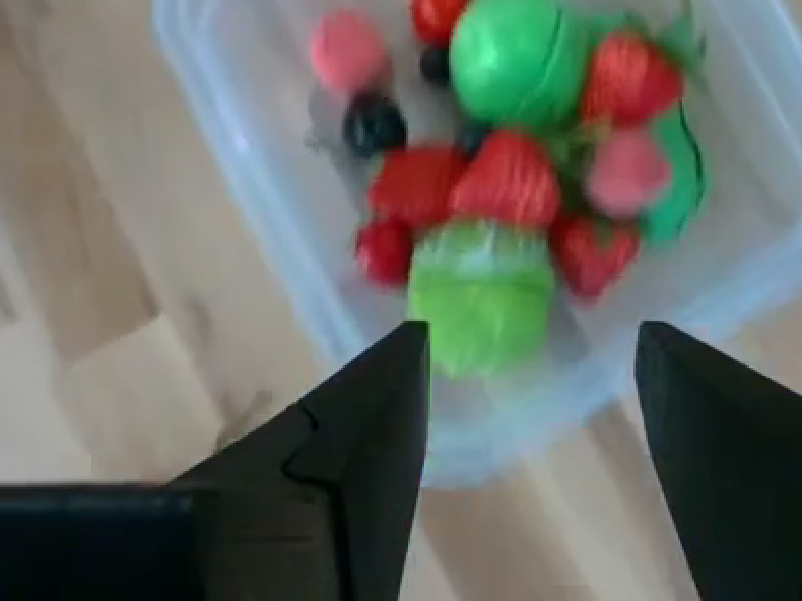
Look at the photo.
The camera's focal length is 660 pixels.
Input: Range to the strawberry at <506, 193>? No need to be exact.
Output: 21 centimeters.
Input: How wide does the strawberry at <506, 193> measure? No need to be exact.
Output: 3 centimeters.
